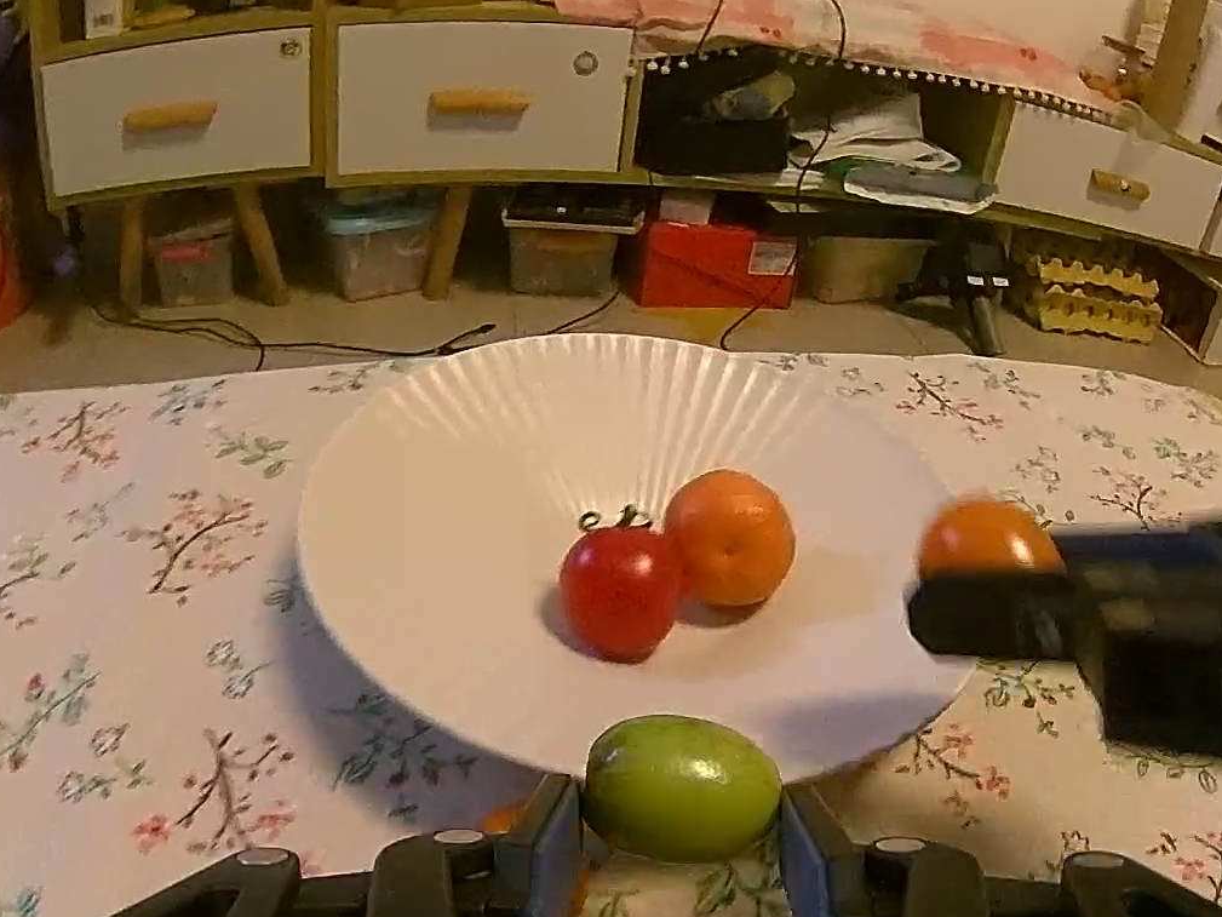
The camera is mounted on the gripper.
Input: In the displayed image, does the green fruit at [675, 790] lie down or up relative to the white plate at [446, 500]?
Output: down
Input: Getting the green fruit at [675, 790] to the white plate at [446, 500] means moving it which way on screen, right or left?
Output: left
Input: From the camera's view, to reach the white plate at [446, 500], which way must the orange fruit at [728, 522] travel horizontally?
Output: left
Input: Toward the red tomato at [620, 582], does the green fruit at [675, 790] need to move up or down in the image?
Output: up
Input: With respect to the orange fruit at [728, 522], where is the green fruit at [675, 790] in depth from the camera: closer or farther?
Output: closer
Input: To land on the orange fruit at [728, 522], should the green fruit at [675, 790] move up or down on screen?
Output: up
